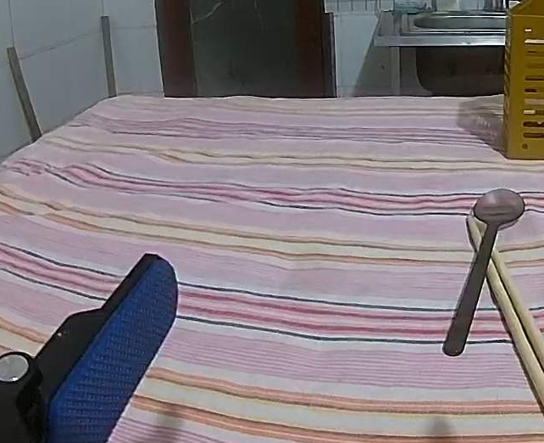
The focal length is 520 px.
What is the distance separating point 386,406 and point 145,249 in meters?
0.195

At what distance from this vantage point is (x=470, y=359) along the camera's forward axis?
22.6 centimetres

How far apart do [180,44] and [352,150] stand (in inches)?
60.60

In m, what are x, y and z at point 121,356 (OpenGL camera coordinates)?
(-0.028, -0.025, -0.093)

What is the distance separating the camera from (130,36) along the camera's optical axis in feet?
6.112

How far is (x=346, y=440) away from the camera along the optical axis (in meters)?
0.198

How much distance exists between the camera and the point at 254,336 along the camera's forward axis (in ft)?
0.862

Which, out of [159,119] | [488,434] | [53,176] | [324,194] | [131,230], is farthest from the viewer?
[159,119]

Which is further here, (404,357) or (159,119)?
(159,119)

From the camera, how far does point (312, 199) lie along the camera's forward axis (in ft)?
1.301

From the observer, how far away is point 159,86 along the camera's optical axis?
1.930 metres

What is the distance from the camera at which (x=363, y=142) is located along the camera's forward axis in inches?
19.34

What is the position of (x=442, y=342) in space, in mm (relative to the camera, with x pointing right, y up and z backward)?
(79, -61, -240)

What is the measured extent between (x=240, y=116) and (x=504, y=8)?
120.7 centimetres

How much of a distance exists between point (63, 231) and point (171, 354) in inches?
6.58

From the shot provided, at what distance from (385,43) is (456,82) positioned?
233mm

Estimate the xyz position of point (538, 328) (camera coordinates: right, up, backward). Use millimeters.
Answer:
(126, -57, -231)

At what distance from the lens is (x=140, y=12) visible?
1810 millimetres

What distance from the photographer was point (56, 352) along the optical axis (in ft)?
0.271

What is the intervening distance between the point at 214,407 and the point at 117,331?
14.3 centimetres

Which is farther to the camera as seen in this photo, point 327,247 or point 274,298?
point 327,247

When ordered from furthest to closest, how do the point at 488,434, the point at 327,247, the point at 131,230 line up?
the point at 131,230, the point at 327,247, the point at 488,434

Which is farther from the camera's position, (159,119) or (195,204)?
(159,119)
